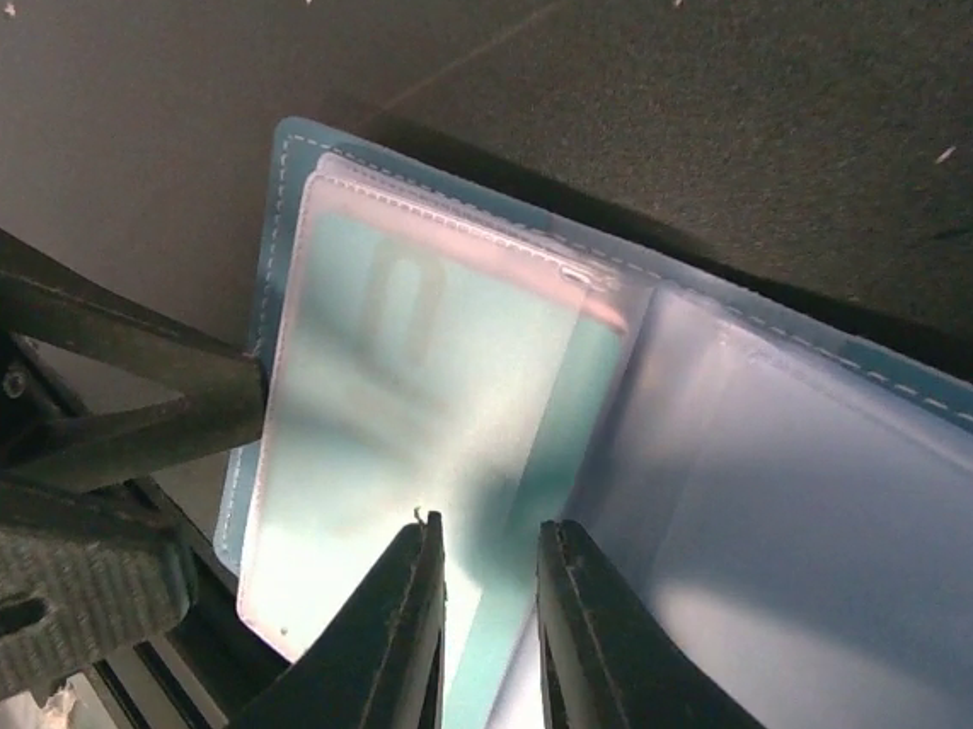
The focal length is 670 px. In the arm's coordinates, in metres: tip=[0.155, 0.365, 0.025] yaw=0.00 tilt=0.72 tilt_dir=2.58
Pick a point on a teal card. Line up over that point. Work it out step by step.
Teal card: pixel (588, 409)
Spot straight below the gripper: (511, 543)
Error right in the picture ≈ 0.012 m
Error up in the picture ≈ 0.021 m
Picture right, in the arm's axes = (cos(yaw), sin(yaw)) = (cos(0.00), sin(0.00)) = (1.000, 0.000)
Picture up, in the arm's axes = (-sin(yaw), cos(yaw)) = (0.000, 1.000)
Move = error right · picture right + error up · picture up = 0.012 · (1.000, 0.000) + 0.021 · (0.000, 1.000) = (0.012, 0.021) m
Target = tip + move = (0.155, 0.365) + (0.012, 0.021) = (0.167, 0.386) m
Length of the move = √(0.012² + 0.021²) = 0.024 m
Lined up to begin with (within 0.02 m)? 0.024 ≥ 0.02, so no
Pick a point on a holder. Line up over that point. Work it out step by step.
Holder: pixel (820, 476)
Spot straight below the gripper: (511, 543)
Error right in the picture ≈ 0.040 m
Error up in the picture ≈ 0.017 m
Picture right, in the arm's axes = (cos(yaw), sin(yaw)) = (cos(0.00), sin(0.00)) = (1.000, 0.000)
Picture up, in the arm's axes = (-sin(yaw), cos(yaw)) = (0.000, 1.000)
Move = error right · picture right + error up · picture up = 0.040 · (1.000, 0.000) + 0.017 · (0.000, 1.000) = (0.040, 0.017) m
Target = tip + move = (0.155, 0.365) + (0.040, 0.017) = (0.195, 0.382) m
Length of the move = √(0.040² + 0.017²) = 0.043 m
Lined up to begin with (within 0.02 m)? 0.043 ≥ 0.02, so no
